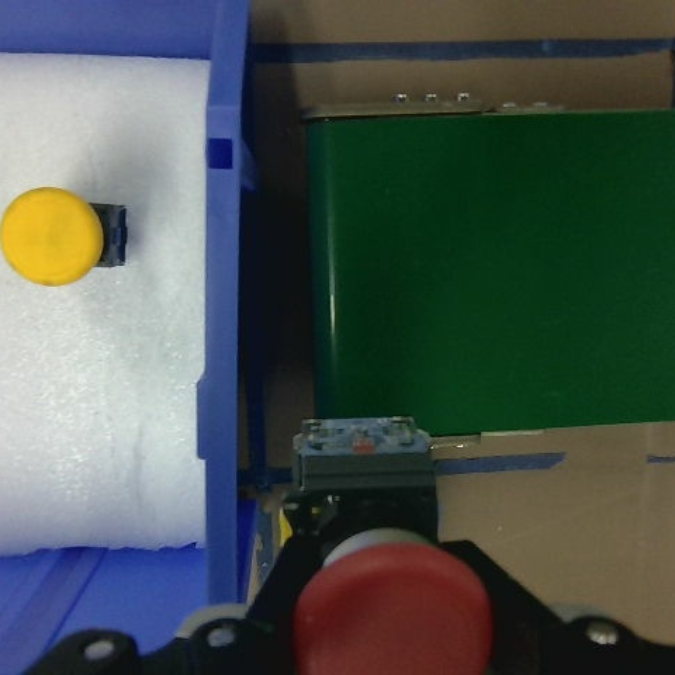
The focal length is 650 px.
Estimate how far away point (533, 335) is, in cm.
27.5
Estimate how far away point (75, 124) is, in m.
0.299
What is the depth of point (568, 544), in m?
0.373
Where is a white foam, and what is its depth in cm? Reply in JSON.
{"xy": [49, 394], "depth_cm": 31.5}
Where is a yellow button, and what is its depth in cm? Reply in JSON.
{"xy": [49, 235], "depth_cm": 27.4}
